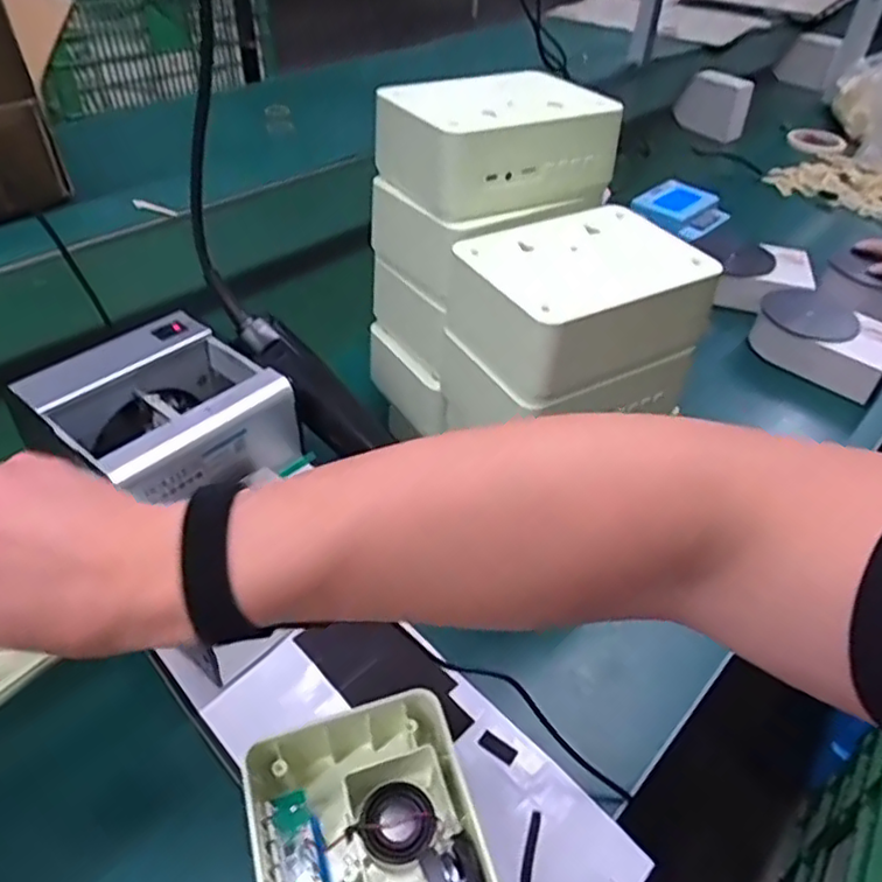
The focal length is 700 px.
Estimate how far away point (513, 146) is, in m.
0.439
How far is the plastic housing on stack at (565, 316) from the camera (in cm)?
44.0
